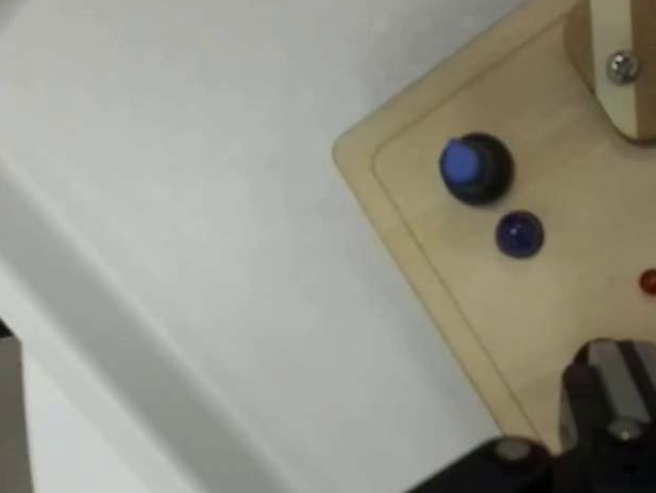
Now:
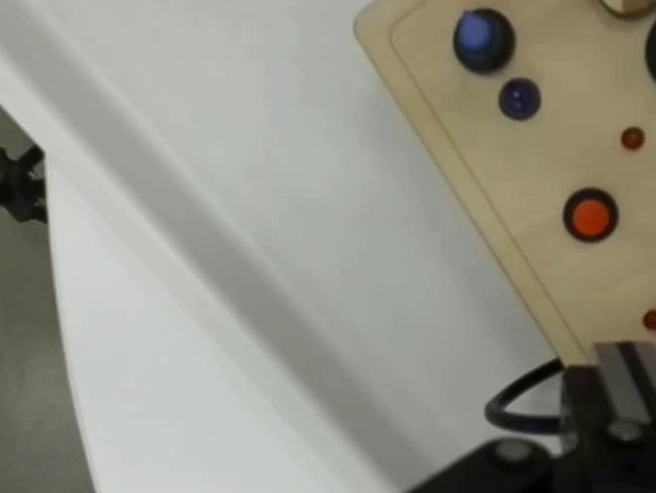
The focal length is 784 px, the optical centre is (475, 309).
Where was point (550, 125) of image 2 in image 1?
[556, 265]
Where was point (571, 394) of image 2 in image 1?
on the gripper
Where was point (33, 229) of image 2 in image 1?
hidden
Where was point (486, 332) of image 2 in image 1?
hidden
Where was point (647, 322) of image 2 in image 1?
out of view
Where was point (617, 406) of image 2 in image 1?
on the gripper
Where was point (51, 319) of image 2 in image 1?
hidden
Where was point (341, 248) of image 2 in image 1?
[326, 391]
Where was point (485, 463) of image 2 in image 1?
on the gripper
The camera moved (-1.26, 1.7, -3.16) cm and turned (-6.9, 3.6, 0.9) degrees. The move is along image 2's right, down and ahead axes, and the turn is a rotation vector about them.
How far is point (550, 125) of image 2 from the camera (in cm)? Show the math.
Same point in image 1: (556, 265)
Lens distortion: small
Corrected for the turn = (556, 265) rotated by (6.9, -3.6, -0.9) degrees = (506, 169)
Disparity in x = 506 - 550 = -44 px
Pixels from centre = 506 - 475 = 31 px
Depth = (focal length * move right - pixels from centre * move ahead) / disparity = (784 * (-1.26) - 31 * (-3.16)) / (-44) = (-987.84 - (-97.96)) / (-44) = -889.88 / (-44) = 20.2 cm
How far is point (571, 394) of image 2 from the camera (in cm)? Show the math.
Same point in image 1: it moves with the camera, so can't triangulate
Depth by eye ≈ 15.5 cm
